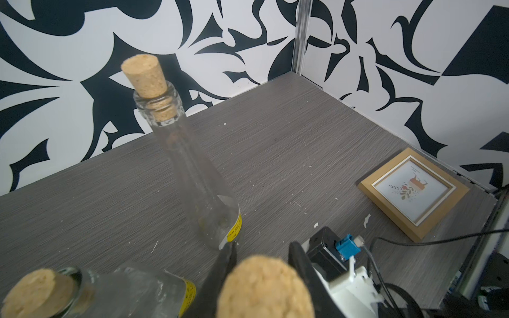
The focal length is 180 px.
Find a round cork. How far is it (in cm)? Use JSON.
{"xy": [274, 296], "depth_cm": 5.8}
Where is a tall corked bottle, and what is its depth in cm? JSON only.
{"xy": [209, 201], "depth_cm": 21.5}
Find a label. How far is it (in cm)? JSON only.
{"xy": [188, 287], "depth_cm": 22.3}
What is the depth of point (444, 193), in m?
0.405
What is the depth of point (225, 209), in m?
0.245
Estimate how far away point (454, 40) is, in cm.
40.6
